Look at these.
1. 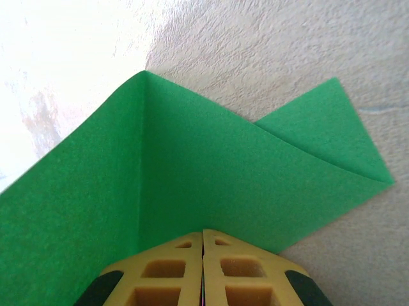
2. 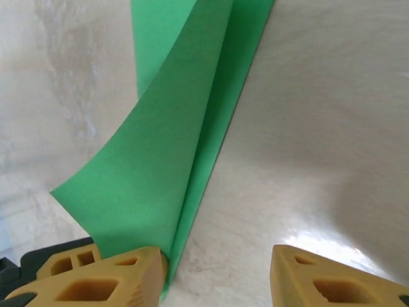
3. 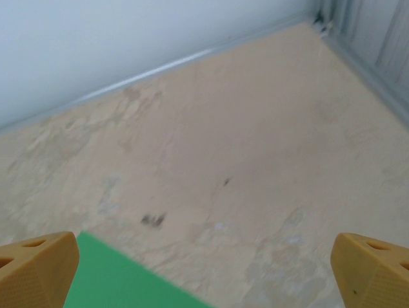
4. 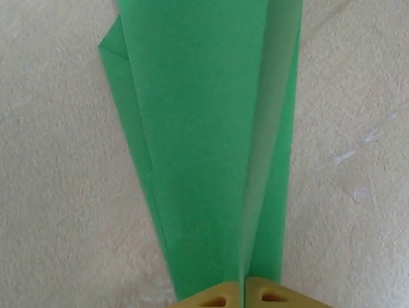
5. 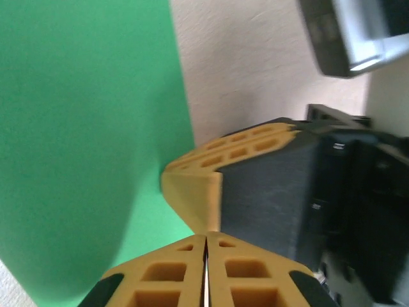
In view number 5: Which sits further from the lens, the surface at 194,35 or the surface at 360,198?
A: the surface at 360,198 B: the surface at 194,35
B: the surface at 194,35
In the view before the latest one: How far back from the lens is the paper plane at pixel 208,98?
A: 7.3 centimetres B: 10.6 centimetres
B: 10.6 centimetres
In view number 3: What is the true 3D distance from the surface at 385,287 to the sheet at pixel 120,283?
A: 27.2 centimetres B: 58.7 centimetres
A: 27.2 centimetres
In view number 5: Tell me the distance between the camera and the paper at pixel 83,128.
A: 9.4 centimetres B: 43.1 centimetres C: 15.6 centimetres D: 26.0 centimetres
A: 9.4 centimetres
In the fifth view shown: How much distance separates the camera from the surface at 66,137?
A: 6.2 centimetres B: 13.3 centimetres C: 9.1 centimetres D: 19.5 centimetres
C: 9.1 centimetres
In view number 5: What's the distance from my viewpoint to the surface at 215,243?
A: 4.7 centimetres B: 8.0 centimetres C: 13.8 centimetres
B: 8.0 centimetres
